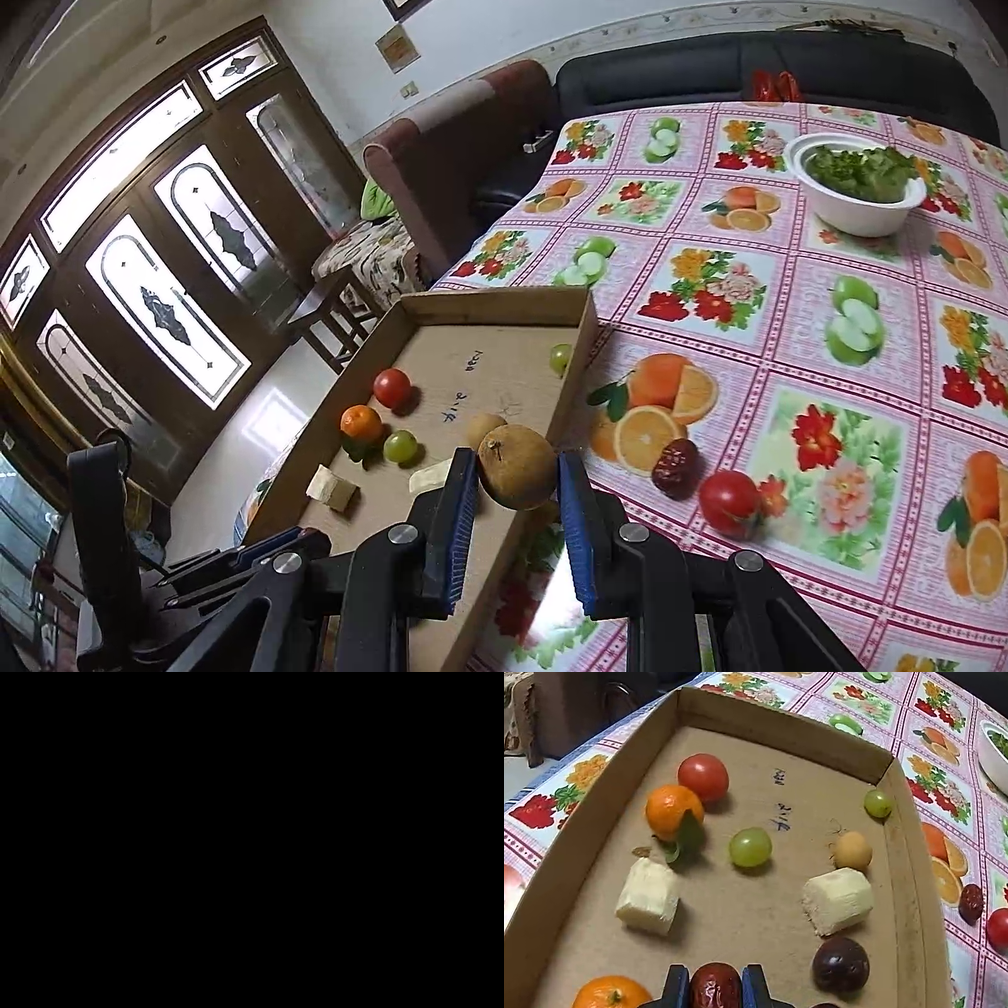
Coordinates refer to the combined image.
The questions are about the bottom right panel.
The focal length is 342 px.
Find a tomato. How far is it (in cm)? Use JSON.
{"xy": [702, 777], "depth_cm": 20.8}
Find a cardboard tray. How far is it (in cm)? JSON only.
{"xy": [908, 879], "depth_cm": 20.3}
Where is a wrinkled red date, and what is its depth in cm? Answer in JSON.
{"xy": [716, 1003], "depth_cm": 10.9}
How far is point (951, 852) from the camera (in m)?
0.26
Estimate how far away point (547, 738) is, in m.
1.29
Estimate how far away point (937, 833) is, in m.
0.27
